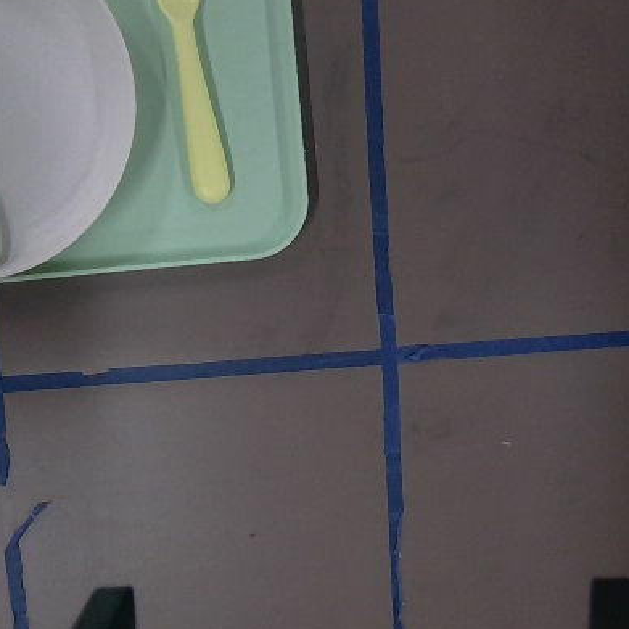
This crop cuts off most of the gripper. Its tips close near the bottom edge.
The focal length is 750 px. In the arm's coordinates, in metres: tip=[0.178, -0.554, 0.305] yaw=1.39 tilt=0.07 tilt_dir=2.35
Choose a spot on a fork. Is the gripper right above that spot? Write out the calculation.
Fork: at (193, 87)
Going straight down, the gripper lands at: (306, 401)
Gap right in the image ~ -0.064 m
Gap up in the image ~ 0.189 m
Image right, in the arm's axes = (cos(yaw), sin(yaw)) = (cos(1.39), sin(1.39)) = (0.180, 0.984)
Image up, in the arm's axes = (-sin(yaw), cos(yaw)) = (-0.984, 0.180)
Move = gap right * image right + gap up * image up = -0.064 * (0.180, 0.984) + 0.189 * (-0.984, 0.180) = (-0.197, -0.029) m
Target = tip + move = (0.178, -0.554) + (-0.197, -0.029) = (-0.019, -0.583) m
Length of the move = sqrt((-0.197)**2 + (-0.029)**2) = 0.199 m
Lined up (within 0.02 m)? 0.199 >= 0.02, so no
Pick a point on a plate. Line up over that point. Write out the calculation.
Plate: at (58, 87)
Going straight down, the gripper lands at: (306, 401)
Gap right in the image ~ -0.142 m
Gap up in the image ~ 0.189 m
Image right, in the arm's axes = (cos(yaw), sin(yaw)) = (cos(1.39), sin(1.39)) = (0.180, 0.984)
Image up, in the arm's axes = (-sin(yaw), cos(yaw)) = (-0.984, 0.180)
Move = gap right * image right + gap up * image up = -0.142 * (0.180, 0.984) + 0.189 * (-0.984, 0.180) = (-0.212, -0.106) m
Target = tip + move = (0.178, -0.554) + (-0.212, -0.106) = (-0.034, -0.660) m
Length of the move = sqrt((-0.212)**2 + (-0.106)**2) = 0.237 m
Lined up before the move (within 0.02 m)? 0.237 >= 0.02, so no
